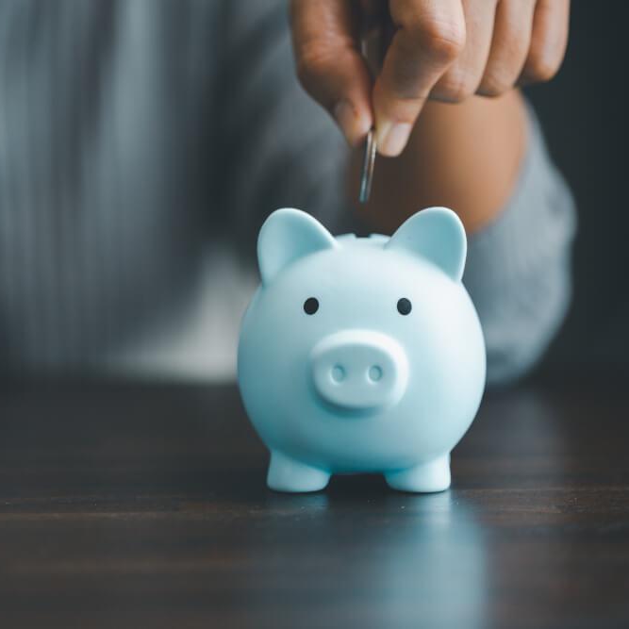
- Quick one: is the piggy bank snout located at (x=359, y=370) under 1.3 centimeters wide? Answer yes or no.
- No
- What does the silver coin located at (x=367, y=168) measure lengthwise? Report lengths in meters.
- Best guess, 0.03 meters.
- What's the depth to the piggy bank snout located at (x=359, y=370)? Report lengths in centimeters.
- It's 45 centimeters away.
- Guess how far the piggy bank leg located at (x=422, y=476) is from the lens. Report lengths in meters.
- It's 0.47 meters away.
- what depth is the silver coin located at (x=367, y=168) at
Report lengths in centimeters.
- Somewhere near 51 centimeters.
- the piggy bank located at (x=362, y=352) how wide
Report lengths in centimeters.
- Approximately 8 centimeters.
